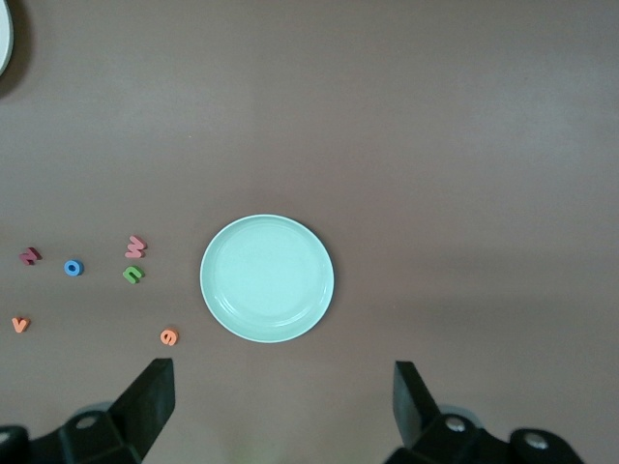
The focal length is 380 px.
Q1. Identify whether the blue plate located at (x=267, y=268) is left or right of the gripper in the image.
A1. left

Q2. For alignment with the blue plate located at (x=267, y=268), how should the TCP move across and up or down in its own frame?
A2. left: 0.053 m; down: 0.040 m

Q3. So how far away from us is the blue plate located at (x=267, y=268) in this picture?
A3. approx. 0.572 m

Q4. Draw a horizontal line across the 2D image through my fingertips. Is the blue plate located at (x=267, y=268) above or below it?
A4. above

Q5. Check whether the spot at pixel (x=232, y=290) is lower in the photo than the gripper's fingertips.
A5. no

